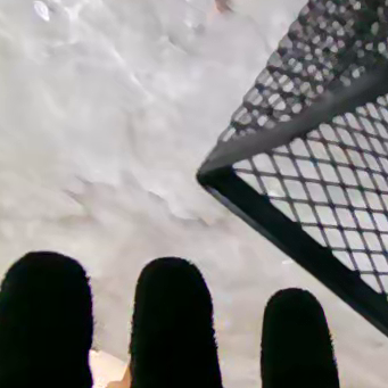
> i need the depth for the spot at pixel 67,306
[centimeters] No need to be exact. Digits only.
11
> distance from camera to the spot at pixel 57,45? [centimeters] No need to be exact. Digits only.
24
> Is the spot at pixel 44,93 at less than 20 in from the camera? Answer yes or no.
Yes
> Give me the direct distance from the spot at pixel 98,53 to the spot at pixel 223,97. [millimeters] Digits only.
47
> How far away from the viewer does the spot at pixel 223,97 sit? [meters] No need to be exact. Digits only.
0.22
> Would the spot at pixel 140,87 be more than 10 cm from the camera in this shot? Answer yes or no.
Yes
